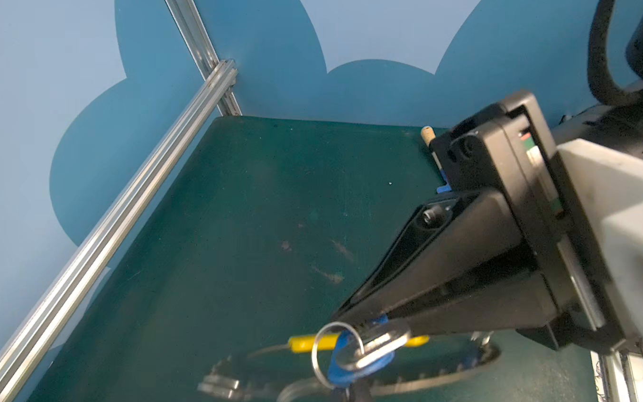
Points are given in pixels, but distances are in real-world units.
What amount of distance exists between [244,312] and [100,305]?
0.24 meters

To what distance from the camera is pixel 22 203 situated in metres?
0.44

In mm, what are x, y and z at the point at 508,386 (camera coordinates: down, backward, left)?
(208, -355, -226)

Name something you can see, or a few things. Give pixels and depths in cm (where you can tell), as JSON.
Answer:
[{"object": "green table", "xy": [218, 247], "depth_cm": 55.1}, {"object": "keyring", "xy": [359, 361]}]

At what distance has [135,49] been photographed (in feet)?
1.86

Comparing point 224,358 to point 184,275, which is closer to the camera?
point 224,358

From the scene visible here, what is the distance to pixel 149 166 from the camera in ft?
1.87

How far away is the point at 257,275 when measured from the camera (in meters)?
0.51

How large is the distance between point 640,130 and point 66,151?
606 millimetres

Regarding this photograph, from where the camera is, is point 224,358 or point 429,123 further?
point 429,123

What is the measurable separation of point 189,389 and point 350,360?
400 mm

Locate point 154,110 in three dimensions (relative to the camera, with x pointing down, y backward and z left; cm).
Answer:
(-14.8, -61.1, 29.6)

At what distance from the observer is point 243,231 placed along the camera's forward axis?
56.2 centimetres

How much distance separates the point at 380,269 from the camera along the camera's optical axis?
132mm

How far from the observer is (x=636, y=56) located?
0.401 ft

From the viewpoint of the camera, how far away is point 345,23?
0.57 m

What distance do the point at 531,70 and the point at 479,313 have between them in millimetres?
577

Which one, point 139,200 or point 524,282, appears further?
point 139,200
